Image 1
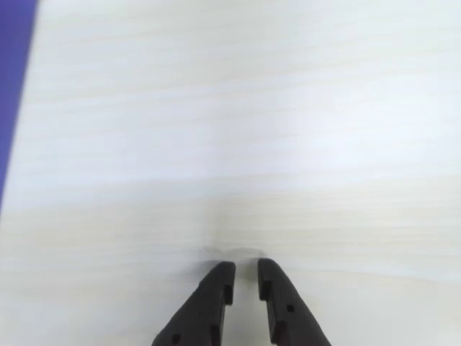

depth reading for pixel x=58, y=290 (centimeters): 14.2
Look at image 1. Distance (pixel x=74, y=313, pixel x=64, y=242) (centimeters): 4.0
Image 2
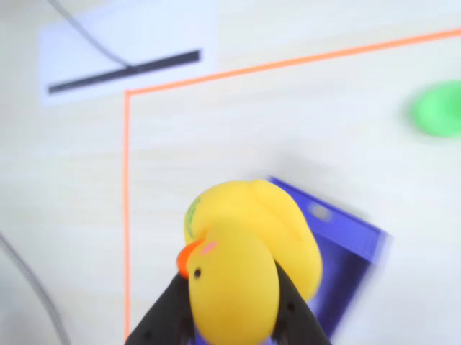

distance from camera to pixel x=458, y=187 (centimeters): 22.4
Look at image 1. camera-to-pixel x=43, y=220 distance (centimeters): 14.3
